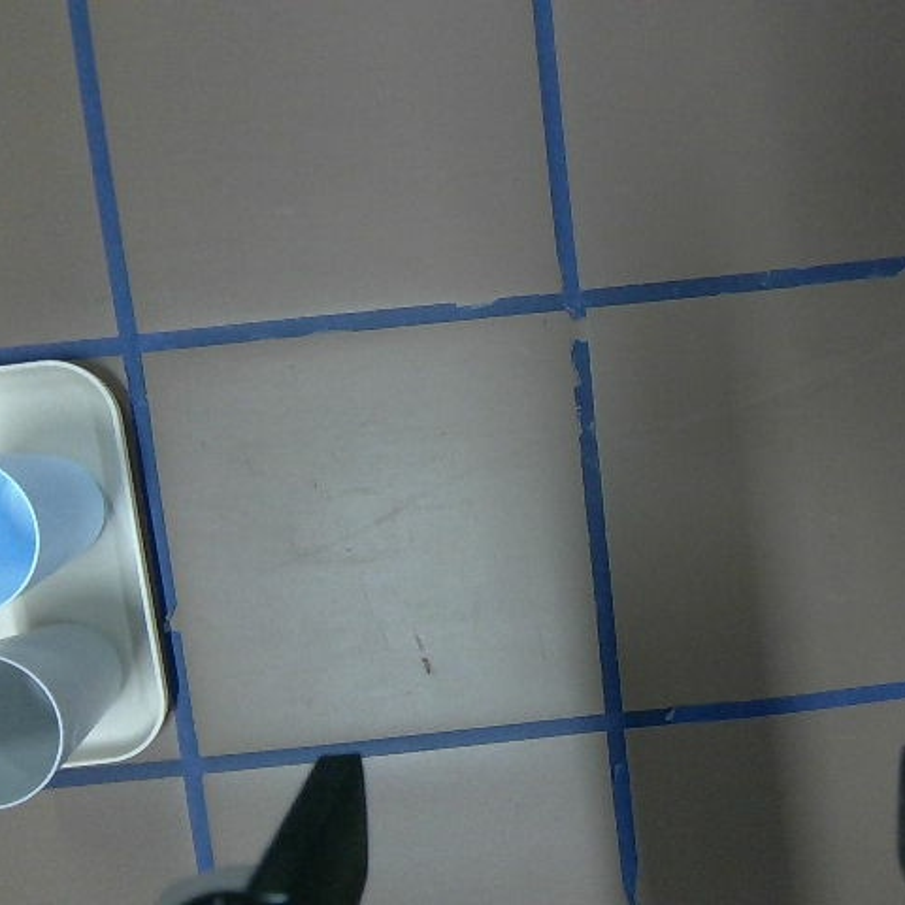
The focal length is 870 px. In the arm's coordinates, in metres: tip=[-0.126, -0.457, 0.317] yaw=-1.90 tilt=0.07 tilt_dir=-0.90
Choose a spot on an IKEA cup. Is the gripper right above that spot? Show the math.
IKEA cup: at (40, 677)
Going straight down, the gripper lands at: (566, 526)
Offset right in the image ≈ -0.248 m
Offset up in the image ≈ -0.054 m
Image right, in the arm's axes = (cos(yaw), sin(yaw)) = (cos(-1.90), sin(-1.90)) = (-0.323, -0.946)
Image up, in the arm's axes = (-sin(yaw), cos(yaw)) = (0.946, -0.323)
Move = offset right × image right + offset up × image up = -0.248 × (-0.323, -0.946) + (-0.054) × (0.946, -0.323) = (0.029, 0.252) m
Target = tip + move = (-0.126, -0.457) + (0.029, 0.252) = (-0.097, -0.205) m
Length of the move = √(0.029² + 0.252²) = 0.254 m
Lined up (within 0.02 m)? 0.254 ≥ 0.02, so no
